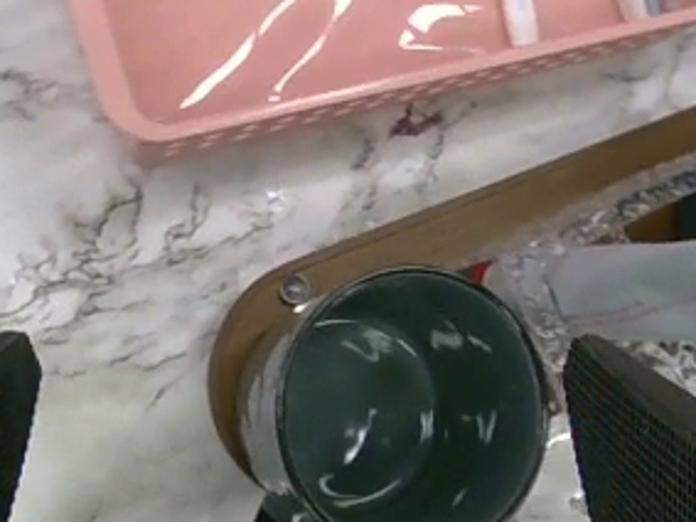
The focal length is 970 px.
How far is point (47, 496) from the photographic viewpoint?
0.37m

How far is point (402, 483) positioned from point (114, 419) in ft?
0.38

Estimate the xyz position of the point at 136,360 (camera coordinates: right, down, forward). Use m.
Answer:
(-0.085, 0.040, 0.387)

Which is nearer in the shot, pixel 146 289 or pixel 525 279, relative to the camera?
pixel 525 279

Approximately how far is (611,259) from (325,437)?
134 millimetres

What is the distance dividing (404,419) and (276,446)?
0.344ft

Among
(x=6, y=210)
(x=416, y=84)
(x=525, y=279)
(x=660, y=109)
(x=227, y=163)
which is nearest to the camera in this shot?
(x=525, y=279)

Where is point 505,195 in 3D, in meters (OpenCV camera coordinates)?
(0.068, -0.028, 0.416)

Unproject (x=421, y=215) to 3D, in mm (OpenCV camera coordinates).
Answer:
(31, -19, 403)

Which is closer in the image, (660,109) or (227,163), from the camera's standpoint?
(227,163)

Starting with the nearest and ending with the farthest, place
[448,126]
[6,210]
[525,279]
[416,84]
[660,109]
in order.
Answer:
1. [525,279]
2. [416,84]
3. [6,210]
4. [448,126]
5. [660,109]

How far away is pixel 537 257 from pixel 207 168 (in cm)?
15.1

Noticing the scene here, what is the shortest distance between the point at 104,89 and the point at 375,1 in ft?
0.54

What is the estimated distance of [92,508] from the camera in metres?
0.38

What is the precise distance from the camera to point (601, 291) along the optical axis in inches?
11.96

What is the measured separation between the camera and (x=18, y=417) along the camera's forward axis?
14.2cm

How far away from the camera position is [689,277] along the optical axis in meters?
0.27

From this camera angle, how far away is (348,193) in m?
0.42

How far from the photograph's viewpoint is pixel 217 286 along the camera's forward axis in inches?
15.75

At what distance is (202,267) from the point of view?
39.9 cm

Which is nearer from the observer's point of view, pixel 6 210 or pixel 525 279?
pixel 525 279

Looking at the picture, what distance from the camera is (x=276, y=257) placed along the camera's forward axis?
40.9 cm

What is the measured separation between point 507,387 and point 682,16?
17.4 cm
